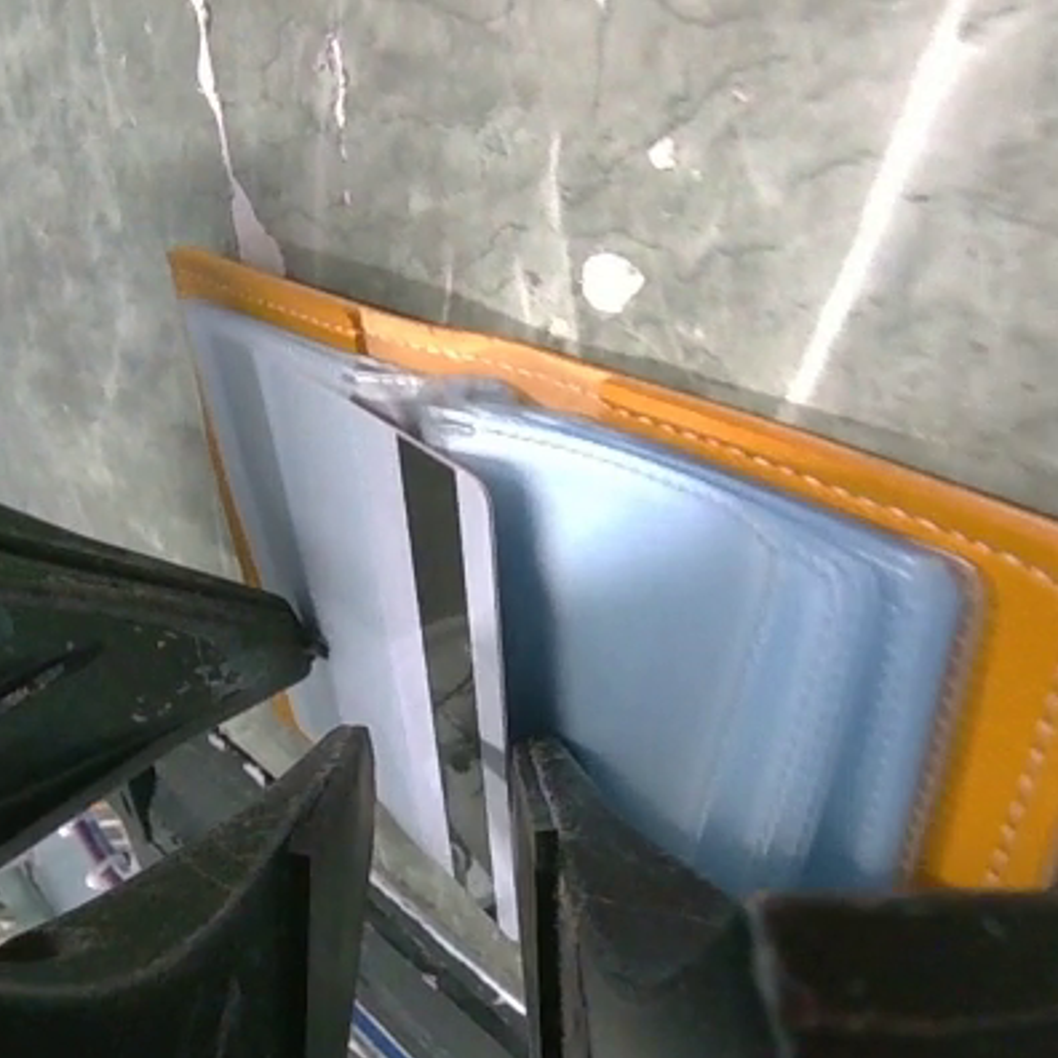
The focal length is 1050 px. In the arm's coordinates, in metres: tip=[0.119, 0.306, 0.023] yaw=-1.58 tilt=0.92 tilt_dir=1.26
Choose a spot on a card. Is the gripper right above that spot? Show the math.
Card: pixel (412, 591)
Spot straight below the gripper: (476, 734)
Error right in the picture ≈ -0.014 m
Error up in the picture ≈ 0.017 m
Picture right, in the arm's axes = (cos(yaw), sin(yaw)) = (cos(-1.58), sin(-1.58)) = (-0.009, -1.000)
Picture up, in the arm's axes = (-sin(yaw), cos(yaw)) = (1.000, -0.009)
Move = error right · picture right + error up · picture up = -0.014 · (-0.009, -1.000) + 0.017 · (1.000, -0.009) = (0.017, 0.014) m
Goal = tip + move = (0.119, 0.306) + (0.017, 0.014) = (0.136, 0.320) m
Length of the move = √(0.017² + 0.014²) = 0.022 m
Lined up (within 0.02 m)? 0.022 ≥ 0.02, so no
